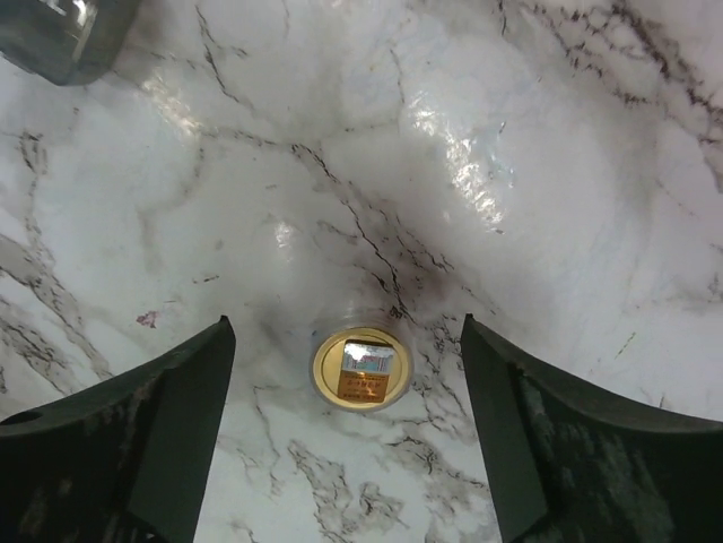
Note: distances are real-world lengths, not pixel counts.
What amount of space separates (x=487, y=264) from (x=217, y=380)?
0.336 feet

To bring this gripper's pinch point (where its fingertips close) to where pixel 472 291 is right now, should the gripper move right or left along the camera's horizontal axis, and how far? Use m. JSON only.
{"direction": "right", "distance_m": 0.047}

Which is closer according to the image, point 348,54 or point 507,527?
point 507,527

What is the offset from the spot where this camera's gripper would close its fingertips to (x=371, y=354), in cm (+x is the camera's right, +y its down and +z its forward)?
(0.8, 1.0, 1.3)

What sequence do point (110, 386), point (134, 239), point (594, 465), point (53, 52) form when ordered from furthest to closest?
point (134, 239) → point (53, 52) → point (110, 386) → point (594, 465)

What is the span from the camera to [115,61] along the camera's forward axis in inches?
5.40

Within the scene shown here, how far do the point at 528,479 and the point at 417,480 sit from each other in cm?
12.6

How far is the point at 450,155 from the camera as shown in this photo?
0.151 metres

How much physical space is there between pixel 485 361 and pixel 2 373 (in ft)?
0.622

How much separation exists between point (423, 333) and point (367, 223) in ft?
0.164

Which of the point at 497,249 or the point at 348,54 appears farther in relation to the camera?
the point at 497,249

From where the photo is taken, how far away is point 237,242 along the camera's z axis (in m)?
0.160

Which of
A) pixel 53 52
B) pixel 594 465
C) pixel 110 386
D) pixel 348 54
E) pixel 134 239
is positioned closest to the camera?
pixel 594 465

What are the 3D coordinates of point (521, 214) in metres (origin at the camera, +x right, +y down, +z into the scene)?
(0.056, -0.021, 0.159)

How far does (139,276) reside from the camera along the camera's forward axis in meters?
0.164

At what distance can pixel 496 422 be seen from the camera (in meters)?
0.112

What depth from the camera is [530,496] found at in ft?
0.294

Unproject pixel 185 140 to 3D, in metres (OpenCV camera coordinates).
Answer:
(-0.059, -0.044, 0.147)

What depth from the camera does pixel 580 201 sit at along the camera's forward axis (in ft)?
0.518

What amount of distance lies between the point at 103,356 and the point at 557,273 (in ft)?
0.596

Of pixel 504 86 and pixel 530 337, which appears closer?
pixel 504 86

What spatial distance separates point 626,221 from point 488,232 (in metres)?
0.051

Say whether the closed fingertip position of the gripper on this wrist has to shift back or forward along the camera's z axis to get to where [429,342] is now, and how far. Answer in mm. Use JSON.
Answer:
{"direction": "forward", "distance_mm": 29}

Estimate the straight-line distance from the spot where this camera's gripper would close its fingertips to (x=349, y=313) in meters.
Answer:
0.023

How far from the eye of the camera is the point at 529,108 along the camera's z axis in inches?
5.74

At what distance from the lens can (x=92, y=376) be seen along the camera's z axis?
0.590 feet

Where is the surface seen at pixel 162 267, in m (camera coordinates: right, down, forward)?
(-0.075, -0.002, 0.163)
